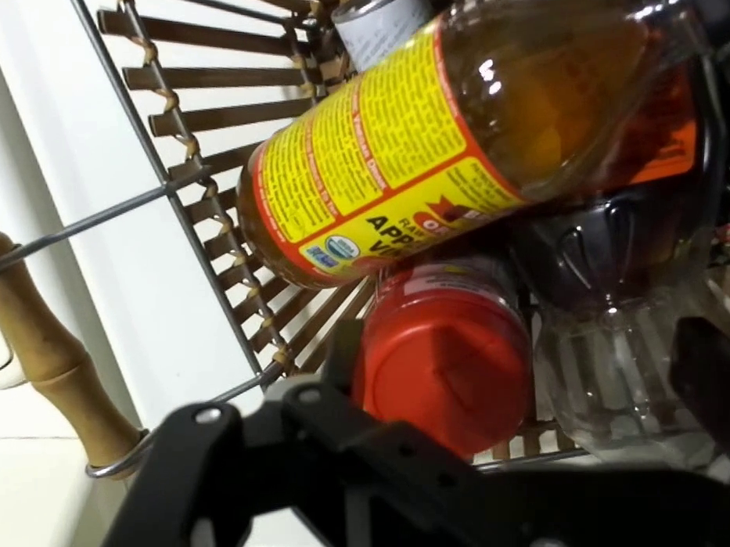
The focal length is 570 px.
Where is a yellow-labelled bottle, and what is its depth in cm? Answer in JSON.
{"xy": [379, 149], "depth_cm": 18.2}
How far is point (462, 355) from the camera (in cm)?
20.1
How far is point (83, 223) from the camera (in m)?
0.205
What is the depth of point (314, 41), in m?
0.278
